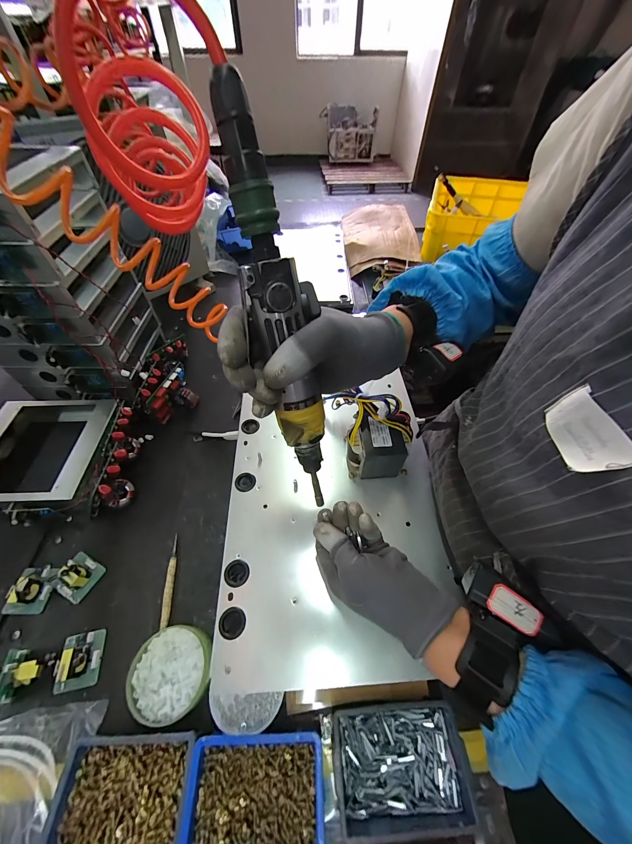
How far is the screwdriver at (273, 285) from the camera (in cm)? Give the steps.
Edge pixels: (223, 63), (320, 504)
True size across the view ≈ 34.5 cm
Size in the image = √((320 - 223)² + (504 - 63)²) = 452 px
Focal length ≈ 290 px
Distance = focal length × true size / size in the image = 290 × 34.5 / 452 = 22.1 cm
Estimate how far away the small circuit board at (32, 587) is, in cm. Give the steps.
Edge pixels: (47, 565), (28, 615)
True size across the view ≈ 8.4 cm
Size in the image = √((47 - 28)² + (615 - 565)²) = 53 px
Distance = focal length × true size / size in the image = 290 × 8.4 / 53 = 46.0 cm
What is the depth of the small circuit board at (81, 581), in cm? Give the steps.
Edge pixels: (92, 558), (59, 595)
True size across the view ≈ 8.0 cm
Size in the image = √((92 - 59)² + (595 - 558)²) = 50 px
Distance = focal length × true size / size in the image = 290 × 8.0 / 50 = 46.4 cm
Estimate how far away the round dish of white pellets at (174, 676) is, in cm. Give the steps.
Edge pixels: (168, 626), (168, 726)
True size across the view ≈ 13.9 cm
Size in the image = 726 - 626 = 100 px
Distance = focal length × true size / size in the image = 290 × 13.9 / 100 = 40.3 cm
